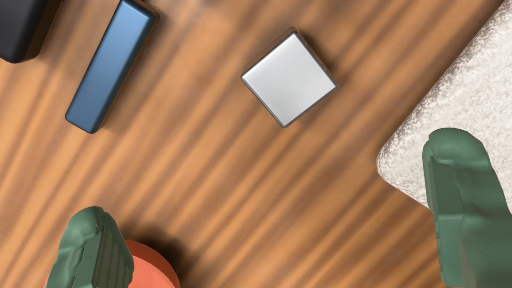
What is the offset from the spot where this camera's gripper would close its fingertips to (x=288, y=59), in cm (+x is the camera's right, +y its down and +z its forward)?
(1.7, -7.5, 12.1)

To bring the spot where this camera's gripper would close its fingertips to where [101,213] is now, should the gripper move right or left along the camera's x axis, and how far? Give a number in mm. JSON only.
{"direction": "left", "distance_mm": 54}

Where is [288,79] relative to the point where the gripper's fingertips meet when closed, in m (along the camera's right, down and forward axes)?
(0.018, -0.063, 0.126)

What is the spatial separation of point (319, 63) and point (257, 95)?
4.5 centimetres

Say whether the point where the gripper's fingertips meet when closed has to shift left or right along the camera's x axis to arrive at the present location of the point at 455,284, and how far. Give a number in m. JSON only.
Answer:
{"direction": "right", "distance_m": 0.045}

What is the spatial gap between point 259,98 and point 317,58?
0.150 ft

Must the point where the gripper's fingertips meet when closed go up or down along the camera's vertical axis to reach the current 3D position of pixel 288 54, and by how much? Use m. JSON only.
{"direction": "up", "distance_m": 0.078}

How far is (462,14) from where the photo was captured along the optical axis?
277 mm

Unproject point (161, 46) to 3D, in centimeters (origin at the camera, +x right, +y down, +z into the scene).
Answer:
(-6.9, -7.2, 29.3)

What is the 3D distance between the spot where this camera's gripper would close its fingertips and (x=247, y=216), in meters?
0.213

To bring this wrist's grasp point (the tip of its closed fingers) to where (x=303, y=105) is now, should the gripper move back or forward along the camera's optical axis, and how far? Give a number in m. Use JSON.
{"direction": "forward", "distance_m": 0.132}

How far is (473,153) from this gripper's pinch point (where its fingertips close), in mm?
64

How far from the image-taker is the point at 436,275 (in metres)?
0.358

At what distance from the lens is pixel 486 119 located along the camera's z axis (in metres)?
0.268

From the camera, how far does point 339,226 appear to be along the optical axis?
343 millimetres

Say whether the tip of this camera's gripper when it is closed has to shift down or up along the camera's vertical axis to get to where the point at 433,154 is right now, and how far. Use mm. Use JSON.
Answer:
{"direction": "up", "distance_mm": 18}

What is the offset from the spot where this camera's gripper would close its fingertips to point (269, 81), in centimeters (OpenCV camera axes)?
(0.5, -6.1, 12.7)

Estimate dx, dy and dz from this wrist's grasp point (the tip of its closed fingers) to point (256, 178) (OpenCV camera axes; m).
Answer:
(-0.003, 0.008, 0.195)

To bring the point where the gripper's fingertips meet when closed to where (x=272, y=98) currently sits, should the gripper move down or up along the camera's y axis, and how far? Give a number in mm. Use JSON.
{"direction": "up", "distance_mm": 51}

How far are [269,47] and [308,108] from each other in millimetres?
49
